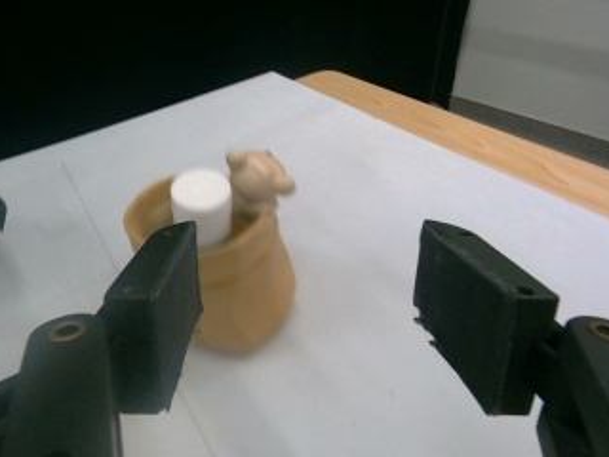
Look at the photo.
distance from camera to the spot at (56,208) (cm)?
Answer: 34.6 cm
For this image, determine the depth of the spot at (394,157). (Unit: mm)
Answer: 383 mm
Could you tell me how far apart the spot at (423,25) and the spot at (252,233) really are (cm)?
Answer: 115.5 cm
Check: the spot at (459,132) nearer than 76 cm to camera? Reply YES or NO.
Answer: YES
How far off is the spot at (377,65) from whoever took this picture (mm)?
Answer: 1294 mm
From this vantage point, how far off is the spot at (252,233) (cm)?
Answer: 18.8 cm
